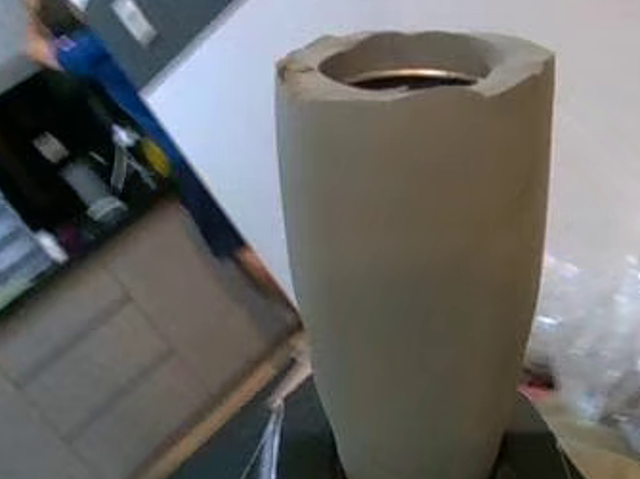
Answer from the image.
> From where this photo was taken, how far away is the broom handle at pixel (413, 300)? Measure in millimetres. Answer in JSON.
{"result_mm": 65}
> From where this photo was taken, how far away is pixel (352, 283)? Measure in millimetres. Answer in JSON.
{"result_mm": 65}
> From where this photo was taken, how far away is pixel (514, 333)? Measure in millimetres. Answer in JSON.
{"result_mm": 69}
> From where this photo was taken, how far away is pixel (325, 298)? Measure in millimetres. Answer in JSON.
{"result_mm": 67}
